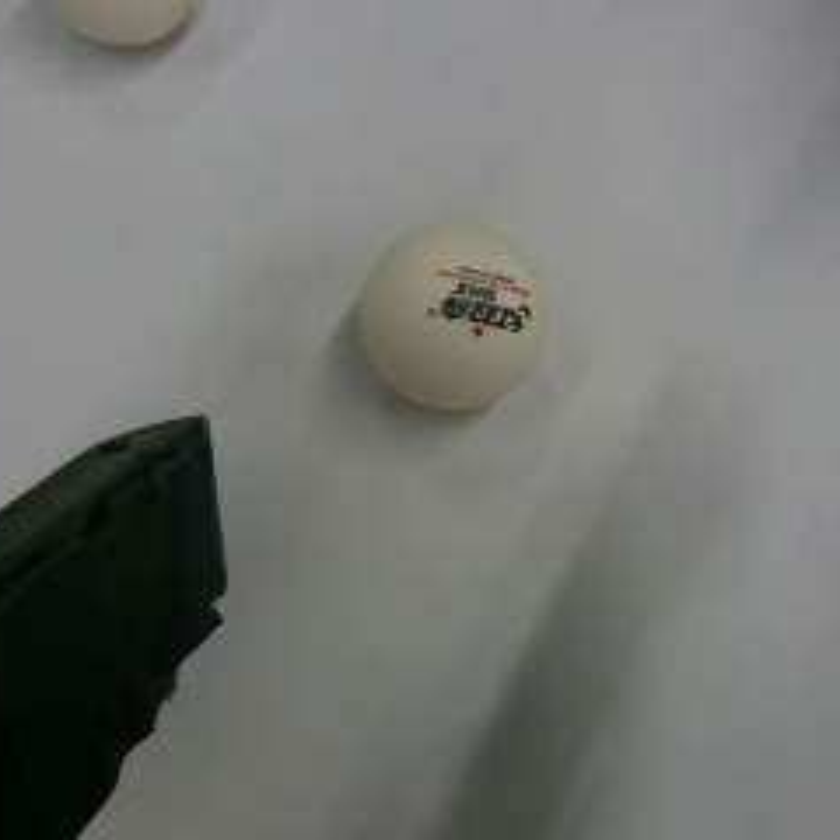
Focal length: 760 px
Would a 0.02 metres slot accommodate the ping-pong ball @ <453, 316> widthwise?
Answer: No
